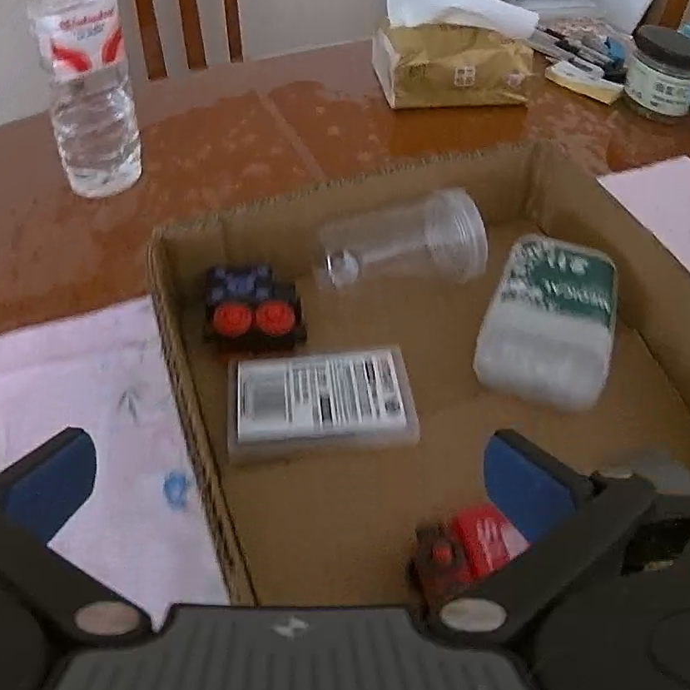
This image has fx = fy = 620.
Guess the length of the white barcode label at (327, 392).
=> 7.7 cm
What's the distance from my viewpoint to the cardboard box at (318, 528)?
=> 25.3 cm
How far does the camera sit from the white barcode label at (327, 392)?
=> 28.8 cm
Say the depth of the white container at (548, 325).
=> 26.5 cm
